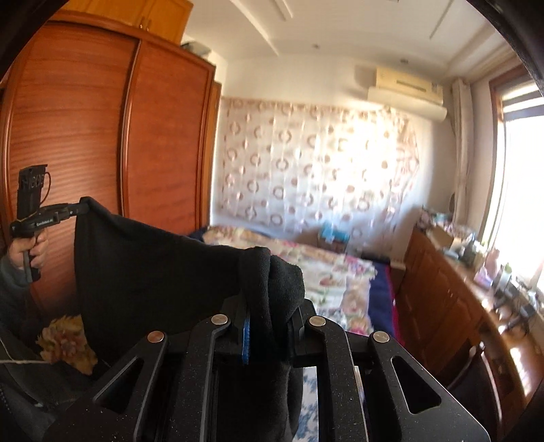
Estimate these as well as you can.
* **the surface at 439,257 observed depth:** 1.2 metres
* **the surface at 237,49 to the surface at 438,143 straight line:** 2.4 metres
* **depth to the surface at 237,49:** 1.8 metres
